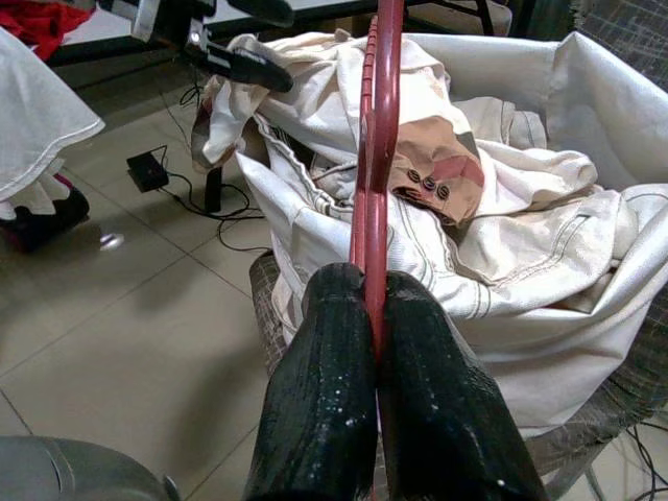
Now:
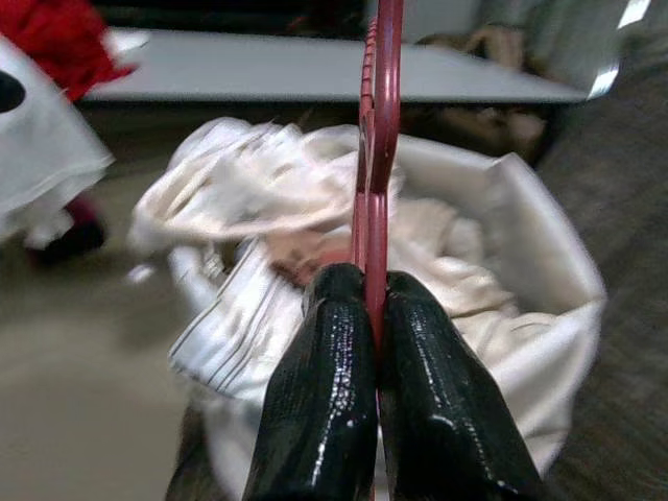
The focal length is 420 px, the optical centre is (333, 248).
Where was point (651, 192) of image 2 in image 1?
out of view
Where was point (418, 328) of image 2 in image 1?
on the gripper
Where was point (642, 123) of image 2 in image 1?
out of view
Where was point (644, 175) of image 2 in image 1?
out of view
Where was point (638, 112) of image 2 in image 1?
out of view
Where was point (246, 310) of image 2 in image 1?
hidden
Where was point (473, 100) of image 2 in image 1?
out of view
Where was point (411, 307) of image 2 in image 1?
on the gripper
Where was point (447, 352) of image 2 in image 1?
on the gripper
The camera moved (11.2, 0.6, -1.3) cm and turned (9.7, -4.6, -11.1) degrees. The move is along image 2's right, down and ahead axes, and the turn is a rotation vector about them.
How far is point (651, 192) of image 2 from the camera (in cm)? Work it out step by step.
Match in image 1: out of view, so can't triangulate
Estimated depth ~ 46.0 cm
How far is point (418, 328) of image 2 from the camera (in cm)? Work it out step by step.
Match in image 1: it moves with the camera, so can't triangulate
Estimated depth ~ 7.0 cm
